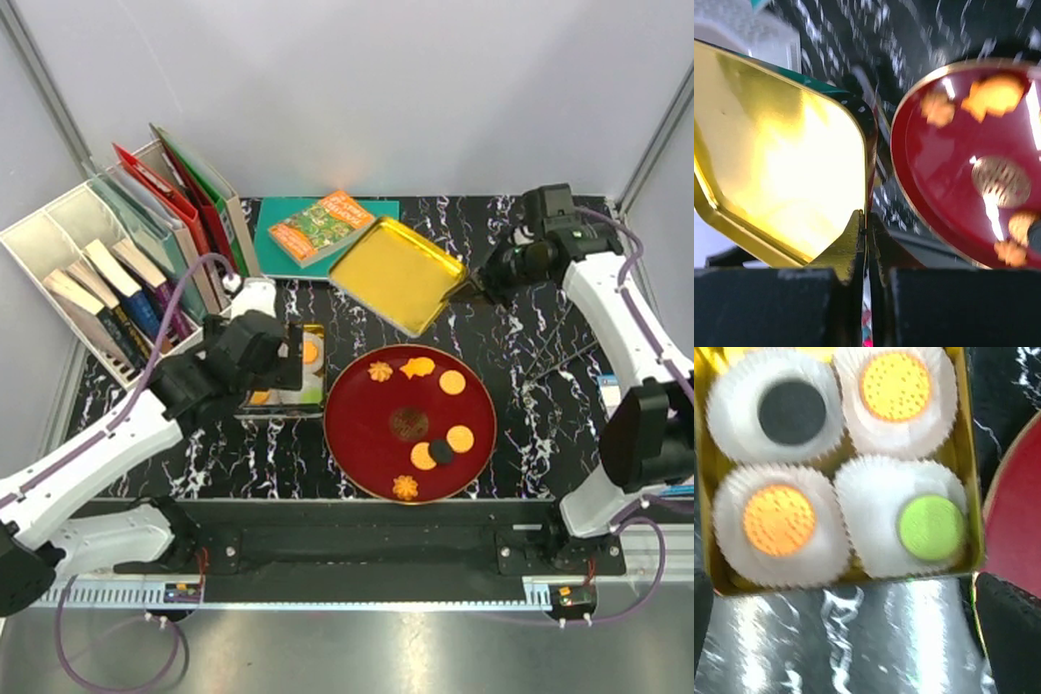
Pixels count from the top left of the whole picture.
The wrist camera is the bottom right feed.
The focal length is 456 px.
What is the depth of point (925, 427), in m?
0.316
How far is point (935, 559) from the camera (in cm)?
30.9
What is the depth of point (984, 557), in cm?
27.2
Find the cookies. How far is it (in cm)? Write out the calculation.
Location: (897, 385)
Endpoints: (859, 388), (931, 388)
Size in the image = 931 - 859 = 72 px
Physical size: about 4.8 cm
Depth = focal length * physical size / size in the image = 456 * 4.8 / 72 = 30.4 cm
